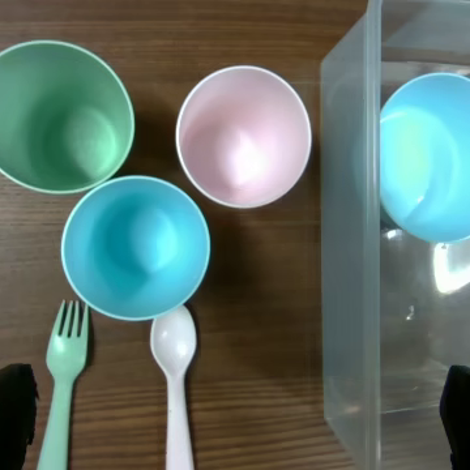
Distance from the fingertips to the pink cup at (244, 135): 0.241 m.
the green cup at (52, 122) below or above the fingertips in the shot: Above.
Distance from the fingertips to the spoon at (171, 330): 0.220 m.
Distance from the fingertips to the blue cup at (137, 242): 0.219 m.
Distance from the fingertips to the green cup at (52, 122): 0.248 m.
